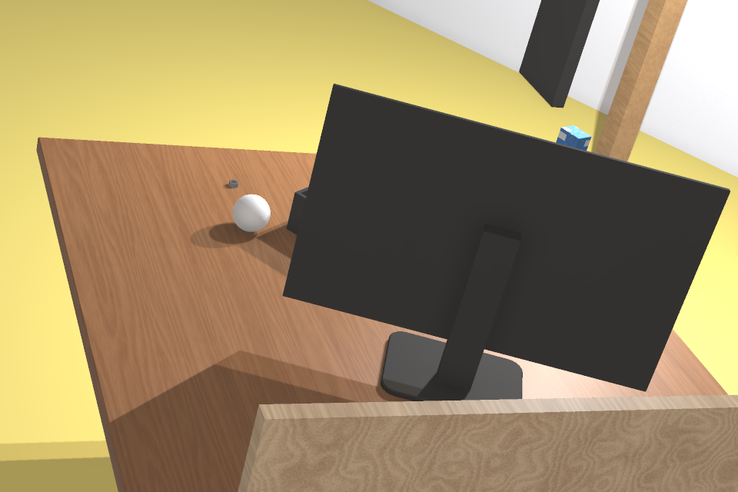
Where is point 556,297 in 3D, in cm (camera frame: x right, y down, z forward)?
(27.8, 7.6, 193.6)

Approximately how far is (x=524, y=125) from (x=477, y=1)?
2.322 feet

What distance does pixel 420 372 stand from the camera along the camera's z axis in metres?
2.009

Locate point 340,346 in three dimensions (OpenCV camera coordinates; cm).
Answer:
(-4.4, 15.6, 203.7)

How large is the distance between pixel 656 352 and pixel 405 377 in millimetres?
380

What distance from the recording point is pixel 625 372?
6.510 ft

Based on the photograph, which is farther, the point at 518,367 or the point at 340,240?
the point at 518,367

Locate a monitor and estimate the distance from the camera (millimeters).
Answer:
[494, 249], 1880 millimeters

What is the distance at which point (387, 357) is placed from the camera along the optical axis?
2.022 m

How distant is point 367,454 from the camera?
1177 mm

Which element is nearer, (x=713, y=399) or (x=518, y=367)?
(x=713, y=399)

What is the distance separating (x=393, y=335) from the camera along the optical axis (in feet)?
6.824

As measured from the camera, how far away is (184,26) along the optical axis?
468.7cm

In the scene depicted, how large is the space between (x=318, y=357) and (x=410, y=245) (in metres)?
0.232

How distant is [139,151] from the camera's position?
7.985ft

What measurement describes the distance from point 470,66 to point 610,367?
124.26 inches

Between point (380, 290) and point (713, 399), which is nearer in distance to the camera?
point (713, 399)

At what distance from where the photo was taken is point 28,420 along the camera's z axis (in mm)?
2684
